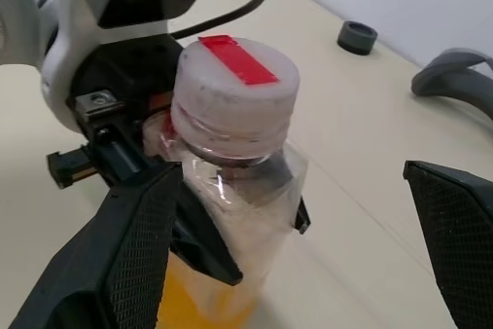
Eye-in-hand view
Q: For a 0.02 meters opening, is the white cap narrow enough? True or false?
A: false
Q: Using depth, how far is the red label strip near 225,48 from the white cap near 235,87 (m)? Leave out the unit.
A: 0.029
